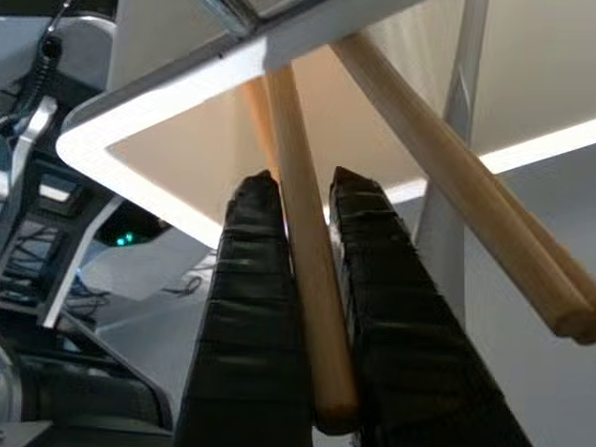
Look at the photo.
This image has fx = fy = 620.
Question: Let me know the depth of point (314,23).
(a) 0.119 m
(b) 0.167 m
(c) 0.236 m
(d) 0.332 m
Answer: a

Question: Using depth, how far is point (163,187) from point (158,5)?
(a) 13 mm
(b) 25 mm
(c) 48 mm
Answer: c

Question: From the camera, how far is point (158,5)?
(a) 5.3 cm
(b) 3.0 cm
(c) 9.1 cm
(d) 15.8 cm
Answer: d

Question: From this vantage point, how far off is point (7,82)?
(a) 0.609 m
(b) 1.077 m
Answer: a

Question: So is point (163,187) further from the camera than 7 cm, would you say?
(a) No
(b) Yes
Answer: b

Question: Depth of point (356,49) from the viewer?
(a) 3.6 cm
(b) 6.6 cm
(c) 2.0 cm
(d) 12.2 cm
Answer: d

